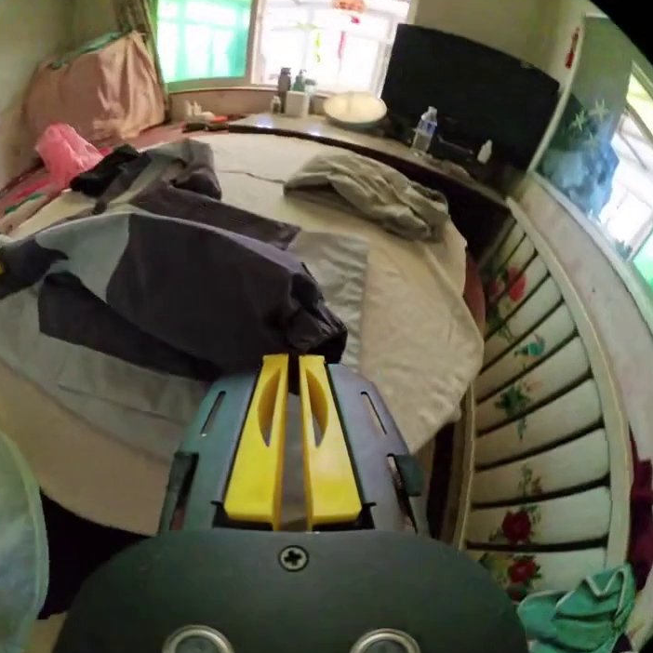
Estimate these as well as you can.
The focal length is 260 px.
Question: Say the depth of the spot at pixel [370, 345]. I need it in mm. Just the number.
Answer: 390

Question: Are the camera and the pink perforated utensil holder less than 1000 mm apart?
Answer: no pink perforated utensil holder in this image

Question: Find a crumpled khaki garment. Give the pixel, then the depth in mm.
Answer: [371, 190], 618 mm

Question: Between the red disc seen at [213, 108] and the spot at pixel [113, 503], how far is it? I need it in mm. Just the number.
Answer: not in view

